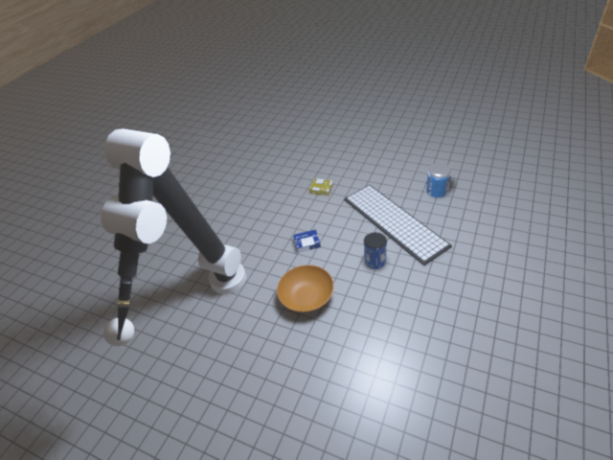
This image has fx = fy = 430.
Q1. Checking: how far is the box at (321, 187) from my camera right now?
A: 12.0 feet
B: 5.6 feet
C: 2.6 feet
A1. B

Q2. i need the depth for the bowl at (306, 287)
A: 2.4 feet
B: 4.6 feet
A2. B

Q3. What's the depth of the jar at (439, 180) in this frame?
A: 5.1 feet
B: 10.6 feet
A3. A

Q4. Is distance camera to the ball at (113, 333) smaller than 7.7 feet?
A: No
B: Yes
A4. B

Q5. If I'm looking through this camera, how far away is the spot at (143, 164)?
A: 14.3 feet
B: 3.0 feet
C: 6.6 feet
A5. B

Q6. What is the distance between the camera and the spot at (60, 231)?
A: 2.6 feet
B: 5.7 feet
C: 12.5 feet
D: 27.4 feet
A6. B

Q7. I want to know how far the spot at (210, 286) is from the camera.
A: 4.8 feet
B: 2.5 feet
C: 1.3 feet
A7. A

Q8. How much farther off is the spot at (301, 102) than the spot at (297, 297)?
A: 2.9 feet
B: 0.7 feet
C: 1.5 feet
A8. A

